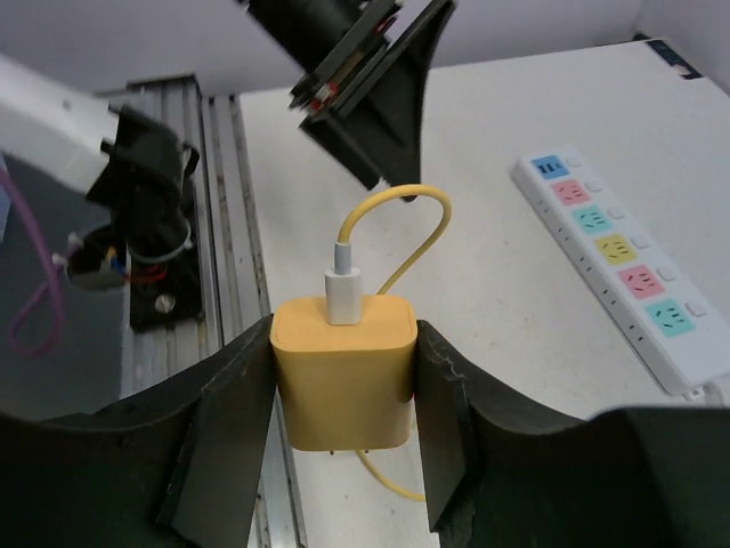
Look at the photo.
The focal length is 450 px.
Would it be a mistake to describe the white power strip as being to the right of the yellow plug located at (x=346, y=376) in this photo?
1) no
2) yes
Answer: 1) no
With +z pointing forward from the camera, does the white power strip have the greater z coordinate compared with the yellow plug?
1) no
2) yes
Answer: 2) yes
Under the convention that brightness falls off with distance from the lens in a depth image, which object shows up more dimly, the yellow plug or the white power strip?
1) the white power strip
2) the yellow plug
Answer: 1) the white power strip
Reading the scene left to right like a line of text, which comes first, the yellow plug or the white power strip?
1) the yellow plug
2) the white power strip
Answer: 1) the yellow plug
